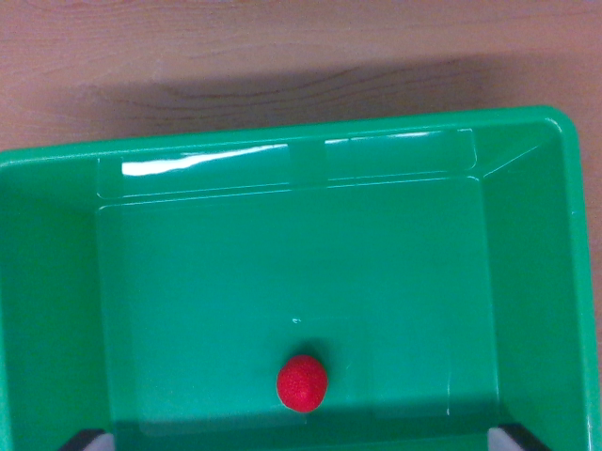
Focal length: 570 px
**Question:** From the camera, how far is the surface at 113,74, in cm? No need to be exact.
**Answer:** 32

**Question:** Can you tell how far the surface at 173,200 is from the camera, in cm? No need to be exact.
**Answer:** 31

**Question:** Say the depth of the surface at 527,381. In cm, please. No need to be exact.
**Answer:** 28

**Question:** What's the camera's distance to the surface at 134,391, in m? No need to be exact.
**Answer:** 0.32

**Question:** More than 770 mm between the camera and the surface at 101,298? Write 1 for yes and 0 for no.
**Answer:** 0

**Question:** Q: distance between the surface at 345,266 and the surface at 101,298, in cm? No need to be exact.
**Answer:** 14

